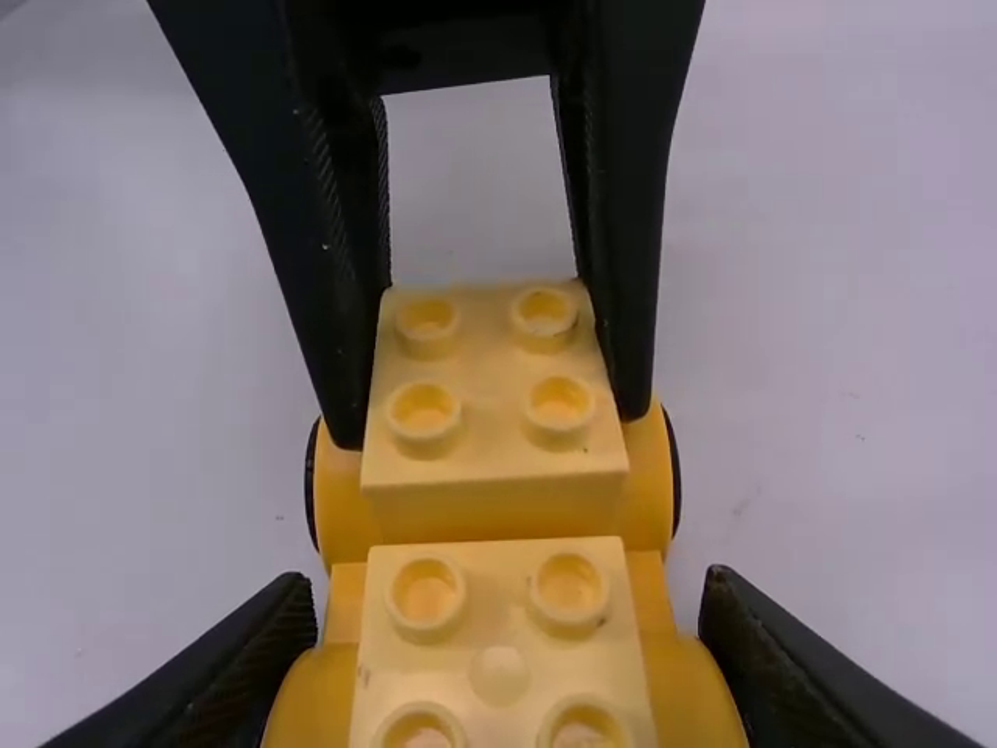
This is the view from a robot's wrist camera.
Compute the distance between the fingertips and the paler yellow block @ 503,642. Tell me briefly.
Close to 1.1 inches.
